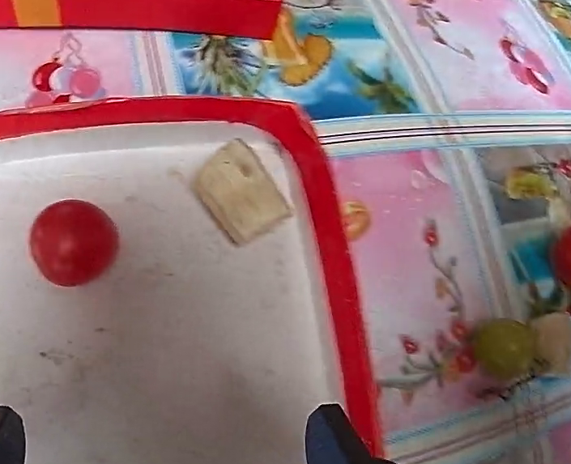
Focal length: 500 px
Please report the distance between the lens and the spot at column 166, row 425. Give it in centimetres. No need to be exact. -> 17 centimetres.
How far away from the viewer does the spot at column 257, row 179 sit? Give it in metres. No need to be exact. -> 0.19 metres.
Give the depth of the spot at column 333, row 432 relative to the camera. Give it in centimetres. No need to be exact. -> 10 centimetres.
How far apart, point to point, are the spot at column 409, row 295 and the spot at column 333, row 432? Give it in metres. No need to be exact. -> 0.13 metres.
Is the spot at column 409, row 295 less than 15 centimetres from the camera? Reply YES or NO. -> NO.
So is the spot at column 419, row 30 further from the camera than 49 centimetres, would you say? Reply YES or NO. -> NO.
